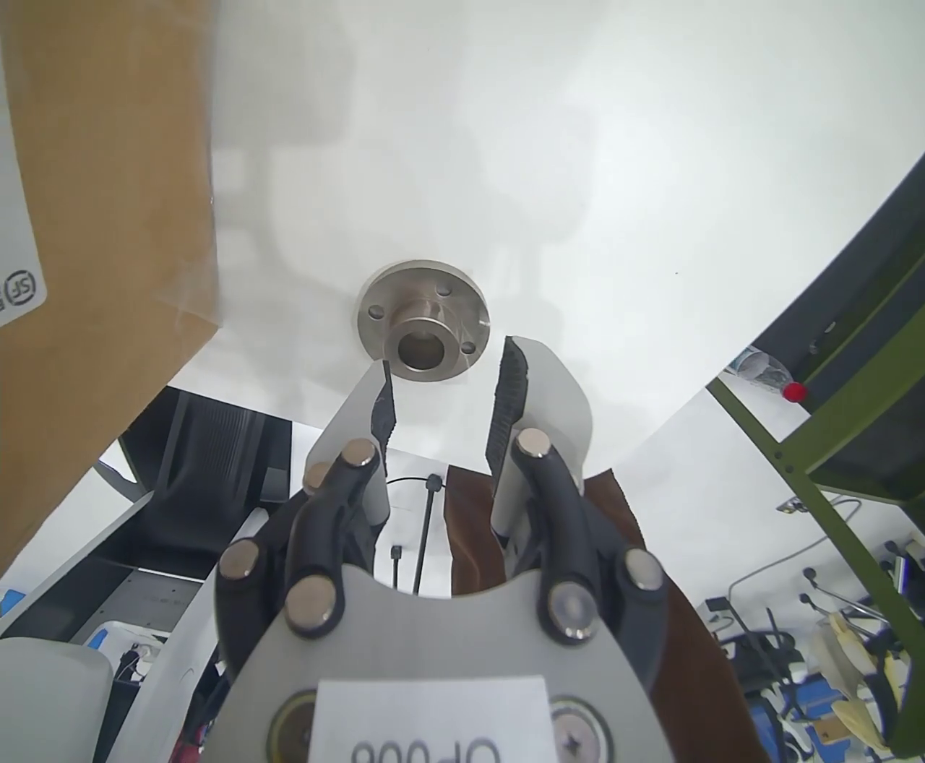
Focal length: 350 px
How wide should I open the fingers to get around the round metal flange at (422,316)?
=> 0.055 metres.
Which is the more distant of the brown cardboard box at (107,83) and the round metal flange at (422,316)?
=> The round metal flange.
